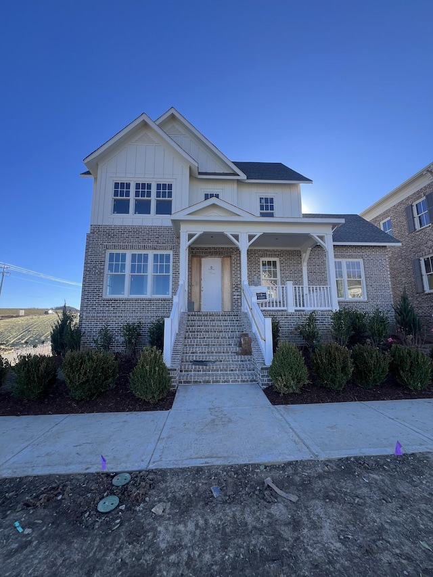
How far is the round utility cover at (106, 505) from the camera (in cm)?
247.5
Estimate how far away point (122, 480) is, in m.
2.850
